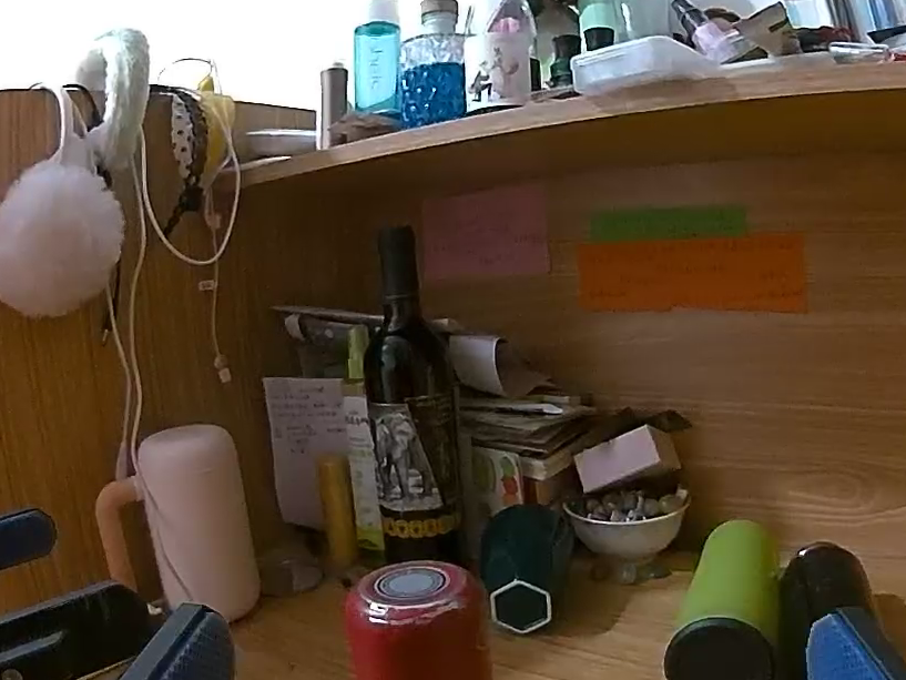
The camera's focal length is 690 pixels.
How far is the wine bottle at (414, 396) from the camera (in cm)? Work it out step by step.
Real size ≈ 6.9 cm
Opposite edges: (368, 401), (454, 392)
Apparent size = sqrt((454 - 368)^2 + (401 - 392)^2) = 86 px
Distance from the camera = focal length * real size / apparent size = 690 * 6.9 / 86 = 55.4 cm
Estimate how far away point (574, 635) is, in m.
0.49
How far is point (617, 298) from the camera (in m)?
0.63
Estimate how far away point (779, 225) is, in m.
0.54
